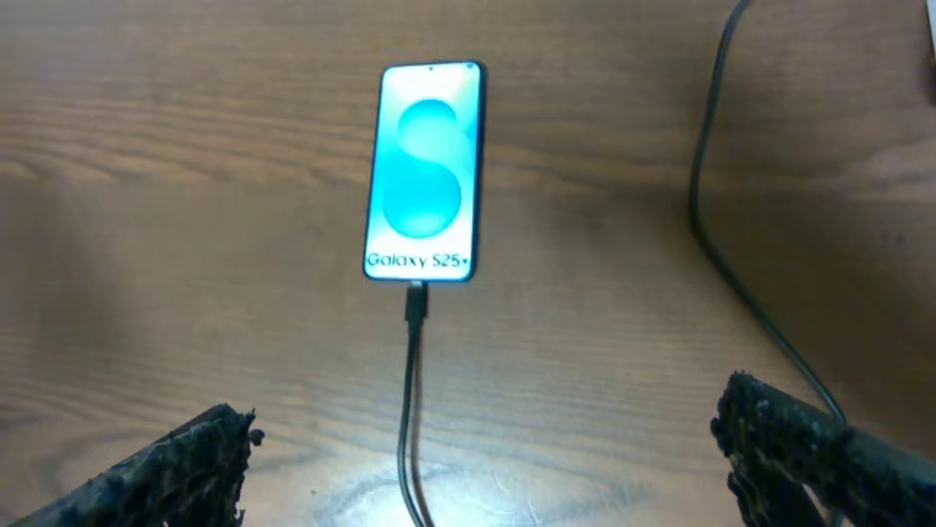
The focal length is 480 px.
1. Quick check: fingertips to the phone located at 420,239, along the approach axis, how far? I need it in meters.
0.222 meters.
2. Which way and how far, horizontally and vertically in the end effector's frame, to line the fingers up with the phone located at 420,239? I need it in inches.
Left by 1.2 inches, down by 1.8 inches.
